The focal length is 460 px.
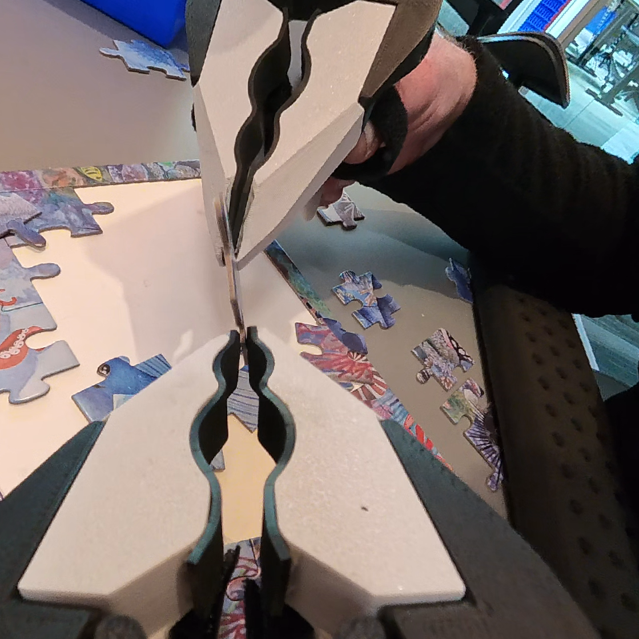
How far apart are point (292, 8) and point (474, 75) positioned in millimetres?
142

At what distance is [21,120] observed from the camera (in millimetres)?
251

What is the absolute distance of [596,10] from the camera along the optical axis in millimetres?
3689

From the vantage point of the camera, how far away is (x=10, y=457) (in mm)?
145

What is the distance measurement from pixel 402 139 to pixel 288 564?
0.19m

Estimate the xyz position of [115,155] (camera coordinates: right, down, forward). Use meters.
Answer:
(-0.127, -0.095, 0.275)

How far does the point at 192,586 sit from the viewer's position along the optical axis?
6.3 centimetres

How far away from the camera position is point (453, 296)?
0.38 m

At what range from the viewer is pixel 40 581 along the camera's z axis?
0.05 metres

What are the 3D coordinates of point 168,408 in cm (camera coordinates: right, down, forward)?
(-3.3, 2.0, 9.3)

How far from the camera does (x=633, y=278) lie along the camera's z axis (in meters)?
0.37

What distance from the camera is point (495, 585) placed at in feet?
0.21

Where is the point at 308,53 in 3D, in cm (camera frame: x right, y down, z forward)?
(-0.7, -8.6, 17.1)

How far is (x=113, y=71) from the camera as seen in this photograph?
1.076 ft
